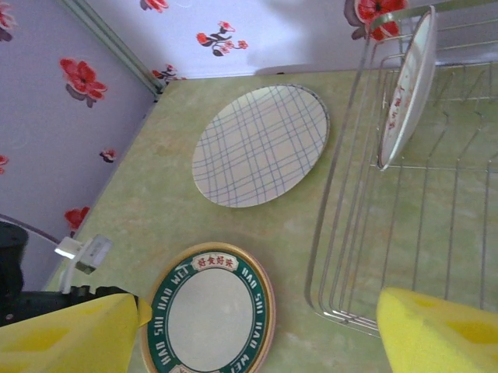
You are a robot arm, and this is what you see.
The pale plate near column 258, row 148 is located 44.6 centimeters from the end effector's fingertips.
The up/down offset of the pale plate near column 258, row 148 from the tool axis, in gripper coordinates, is 8.7 centimeters down.
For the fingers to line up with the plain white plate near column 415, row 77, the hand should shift 14.9 centimeters right.
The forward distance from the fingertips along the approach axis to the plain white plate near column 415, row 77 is 22.3 centimeters.
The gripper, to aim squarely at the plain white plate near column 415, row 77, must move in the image up.
